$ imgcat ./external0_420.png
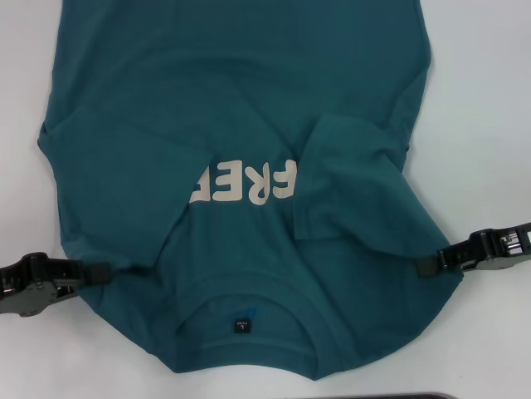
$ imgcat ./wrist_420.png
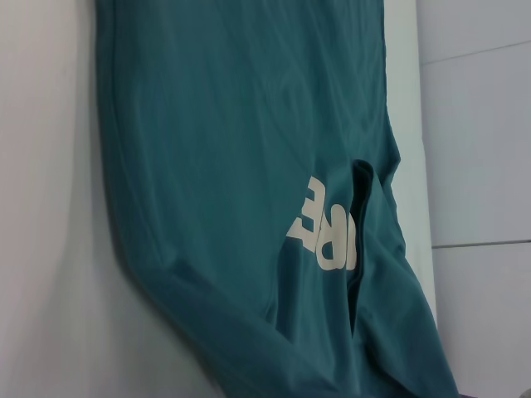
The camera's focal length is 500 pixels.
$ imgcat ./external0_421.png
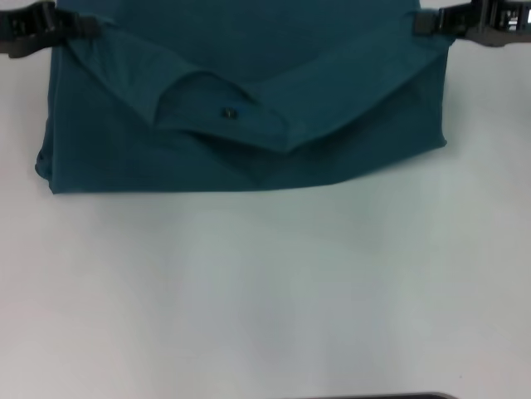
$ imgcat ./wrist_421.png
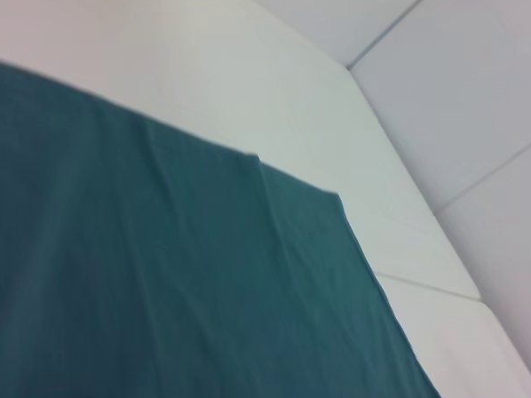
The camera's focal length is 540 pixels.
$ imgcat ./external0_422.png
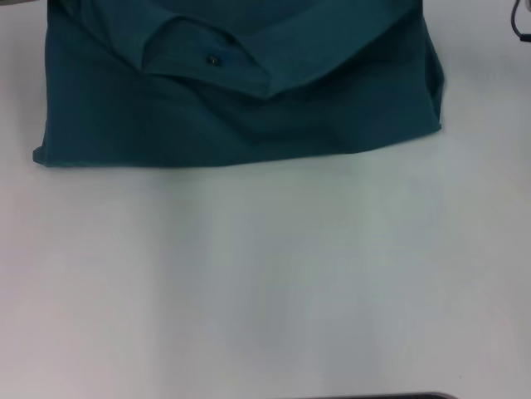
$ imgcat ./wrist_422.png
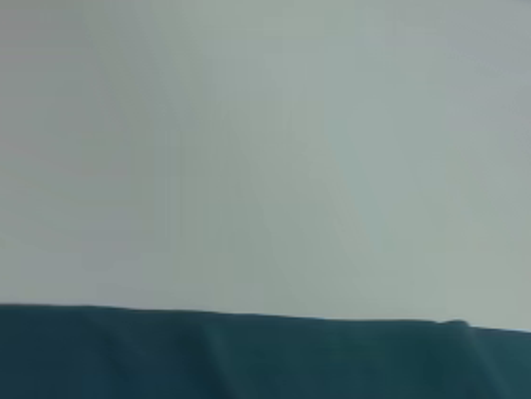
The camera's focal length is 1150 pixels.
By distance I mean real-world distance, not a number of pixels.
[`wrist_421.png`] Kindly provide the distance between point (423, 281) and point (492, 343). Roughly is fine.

155 millimetres

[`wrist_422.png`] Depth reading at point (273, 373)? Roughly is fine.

492 millimetres

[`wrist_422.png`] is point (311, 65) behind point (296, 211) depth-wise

yes

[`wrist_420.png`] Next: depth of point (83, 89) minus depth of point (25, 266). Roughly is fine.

25 millimetres

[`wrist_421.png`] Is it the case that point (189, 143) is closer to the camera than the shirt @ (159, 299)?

no

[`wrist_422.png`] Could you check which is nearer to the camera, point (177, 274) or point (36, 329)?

point (36, 329)

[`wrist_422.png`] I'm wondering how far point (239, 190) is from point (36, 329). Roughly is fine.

186 millimetres

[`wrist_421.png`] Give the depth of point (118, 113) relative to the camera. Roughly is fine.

472 millimetres

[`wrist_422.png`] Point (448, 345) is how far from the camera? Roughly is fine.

554 millimetres

